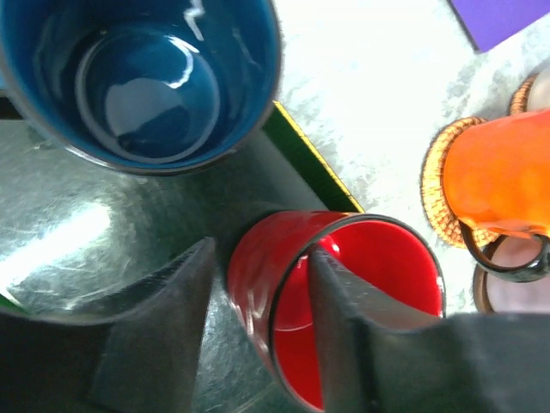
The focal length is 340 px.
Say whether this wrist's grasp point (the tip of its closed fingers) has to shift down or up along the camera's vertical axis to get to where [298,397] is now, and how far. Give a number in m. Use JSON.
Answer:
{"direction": "down", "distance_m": 0.056}

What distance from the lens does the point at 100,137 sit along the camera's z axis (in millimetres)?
176

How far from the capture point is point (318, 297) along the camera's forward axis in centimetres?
10.6

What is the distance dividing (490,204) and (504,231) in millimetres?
25

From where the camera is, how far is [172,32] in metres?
0.167

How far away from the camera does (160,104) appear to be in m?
0.185

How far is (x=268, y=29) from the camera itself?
121 millimetres

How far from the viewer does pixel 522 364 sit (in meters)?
0.031

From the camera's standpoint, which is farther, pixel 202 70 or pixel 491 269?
pixel 491 269

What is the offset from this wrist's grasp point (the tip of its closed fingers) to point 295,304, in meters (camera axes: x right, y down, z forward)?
(0.019, 0.043, 0.063)

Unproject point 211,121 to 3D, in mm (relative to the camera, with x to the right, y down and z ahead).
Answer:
(-35, -49, 191)

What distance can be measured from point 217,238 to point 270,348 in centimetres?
9.2

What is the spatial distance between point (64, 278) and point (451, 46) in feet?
1.026

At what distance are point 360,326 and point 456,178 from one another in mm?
223

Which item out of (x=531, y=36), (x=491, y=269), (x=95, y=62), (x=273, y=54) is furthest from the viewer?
(x=531, y=36)

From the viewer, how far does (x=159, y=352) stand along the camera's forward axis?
8.0cm

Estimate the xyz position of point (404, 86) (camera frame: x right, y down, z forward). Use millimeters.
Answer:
(97, -91, 249)

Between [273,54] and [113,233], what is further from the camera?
[113,233]

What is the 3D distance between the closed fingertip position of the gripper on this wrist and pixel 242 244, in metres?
0.052

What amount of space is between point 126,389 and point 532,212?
0.737 ft

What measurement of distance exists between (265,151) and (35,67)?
0.411ft

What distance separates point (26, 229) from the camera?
0.171 m

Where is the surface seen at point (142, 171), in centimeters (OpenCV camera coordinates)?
(-4.3, -1.2, 10.9)

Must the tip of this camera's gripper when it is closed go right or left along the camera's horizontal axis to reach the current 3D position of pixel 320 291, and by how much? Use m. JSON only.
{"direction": "right", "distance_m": 0.020}

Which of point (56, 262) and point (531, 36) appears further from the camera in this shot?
point (531, 36)

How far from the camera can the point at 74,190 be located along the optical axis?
177mm

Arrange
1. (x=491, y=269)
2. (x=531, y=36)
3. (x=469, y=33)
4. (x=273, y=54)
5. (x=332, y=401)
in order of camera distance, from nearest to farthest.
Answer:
(x=332, y=401) → (x=273, y=54) → (x=491, y=269) → (x=469, y=33) → (x=531, y=36)
